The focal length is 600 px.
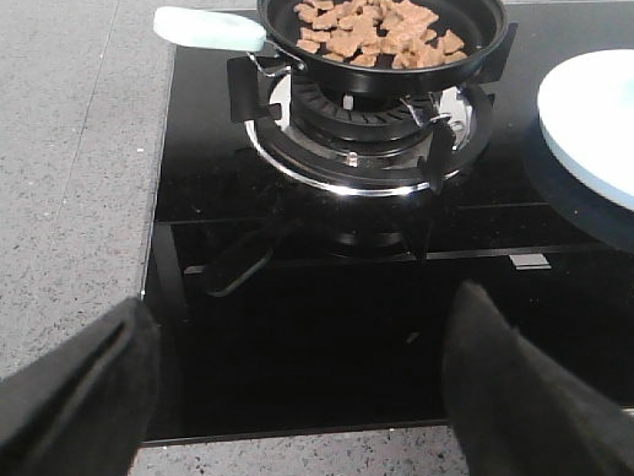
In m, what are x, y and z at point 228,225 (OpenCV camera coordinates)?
(-0.056, -0.008, 0.379)

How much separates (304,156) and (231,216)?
6.5 centimetres

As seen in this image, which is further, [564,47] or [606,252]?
[564,47]

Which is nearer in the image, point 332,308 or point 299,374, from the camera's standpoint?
point 299,374

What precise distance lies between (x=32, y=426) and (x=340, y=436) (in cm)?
23.6

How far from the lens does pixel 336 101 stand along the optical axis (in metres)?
0.416

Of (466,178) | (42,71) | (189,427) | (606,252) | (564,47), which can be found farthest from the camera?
(564,47)

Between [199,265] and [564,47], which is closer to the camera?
[199,265]

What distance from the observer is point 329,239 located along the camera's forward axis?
14.63 inches

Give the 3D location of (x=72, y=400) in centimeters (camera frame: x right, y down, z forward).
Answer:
(-3.2, 2.1, 8.1)

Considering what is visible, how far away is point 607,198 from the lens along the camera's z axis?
0.403 metres

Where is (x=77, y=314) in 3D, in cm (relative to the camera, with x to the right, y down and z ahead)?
(-13.2, 4.2, 33.6)

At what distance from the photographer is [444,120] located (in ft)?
1.148

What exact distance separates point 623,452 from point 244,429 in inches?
9.46

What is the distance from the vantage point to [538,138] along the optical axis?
0.445 meters

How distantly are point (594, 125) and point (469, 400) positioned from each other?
1.285 feet

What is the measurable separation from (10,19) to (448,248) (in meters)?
0.455

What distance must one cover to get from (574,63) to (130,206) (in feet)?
1.176

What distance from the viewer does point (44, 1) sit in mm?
571

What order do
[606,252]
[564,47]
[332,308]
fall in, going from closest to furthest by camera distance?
[332,308] < [606,252] < [564,47]

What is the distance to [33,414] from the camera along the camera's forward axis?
0.074m

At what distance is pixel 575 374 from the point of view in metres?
0.315

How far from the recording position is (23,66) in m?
0.497
